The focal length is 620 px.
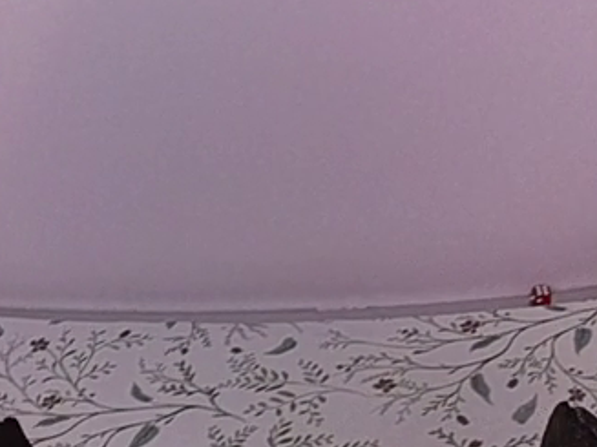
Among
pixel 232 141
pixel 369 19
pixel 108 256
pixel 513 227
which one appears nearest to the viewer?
pixel 369 19

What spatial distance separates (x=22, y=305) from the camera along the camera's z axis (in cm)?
56.9

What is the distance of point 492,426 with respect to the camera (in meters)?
0.406

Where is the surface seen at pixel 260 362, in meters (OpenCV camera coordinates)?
(-0.030, 0.110, 0.486)

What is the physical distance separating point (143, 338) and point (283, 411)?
0.489 feet

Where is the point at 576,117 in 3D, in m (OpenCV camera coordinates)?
(0.218, -0.078, 0.451)

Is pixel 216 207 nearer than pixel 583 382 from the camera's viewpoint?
No

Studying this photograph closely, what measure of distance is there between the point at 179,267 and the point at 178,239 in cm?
2.9

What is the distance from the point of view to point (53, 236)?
52.9cm

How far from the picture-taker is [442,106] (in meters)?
0.450

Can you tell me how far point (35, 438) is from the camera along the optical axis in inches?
16.76

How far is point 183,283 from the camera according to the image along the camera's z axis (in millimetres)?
547

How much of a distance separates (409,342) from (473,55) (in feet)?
0.747

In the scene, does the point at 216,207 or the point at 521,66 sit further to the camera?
the point at 216,207

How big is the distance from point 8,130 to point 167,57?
0.158 m

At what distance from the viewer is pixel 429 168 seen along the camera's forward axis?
0.477 metres

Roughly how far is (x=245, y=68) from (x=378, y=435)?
0.910 ft

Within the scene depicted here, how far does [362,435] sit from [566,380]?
0.158 m

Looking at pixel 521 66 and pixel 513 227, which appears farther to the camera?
pixel 513 227

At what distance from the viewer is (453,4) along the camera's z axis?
41.0 cm

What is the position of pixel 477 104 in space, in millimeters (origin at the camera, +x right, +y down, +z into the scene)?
(135, -87, 448)

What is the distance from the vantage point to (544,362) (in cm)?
44.9

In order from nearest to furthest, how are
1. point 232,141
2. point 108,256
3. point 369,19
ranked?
1. point 369,19
2. point 232,141
3. point 108,256
